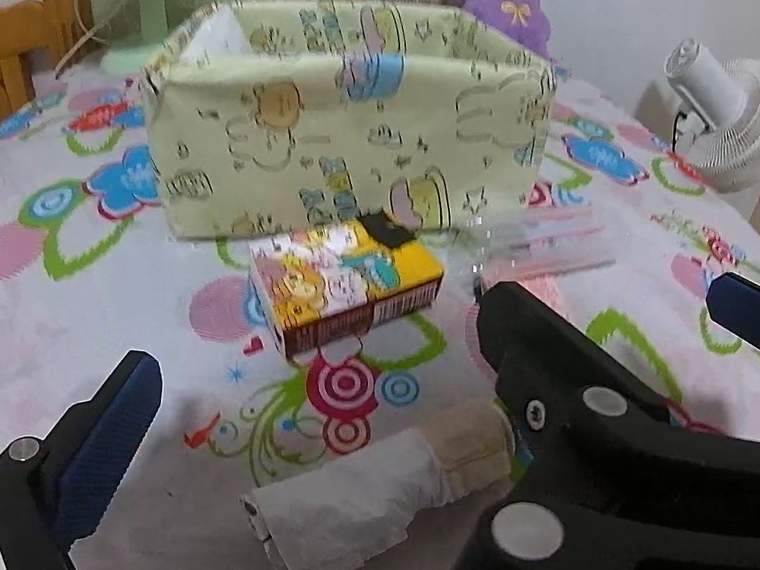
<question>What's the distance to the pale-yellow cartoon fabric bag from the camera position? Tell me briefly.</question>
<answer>Depth: 189 millimeters.</answer>
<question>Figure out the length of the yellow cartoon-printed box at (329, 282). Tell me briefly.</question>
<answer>Maybe 75 millimeters.</answer>
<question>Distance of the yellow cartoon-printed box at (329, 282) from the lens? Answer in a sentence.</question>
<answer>The yellow cartoon-printed box at (329, 282) sits about 177 millimeters away.</answer>
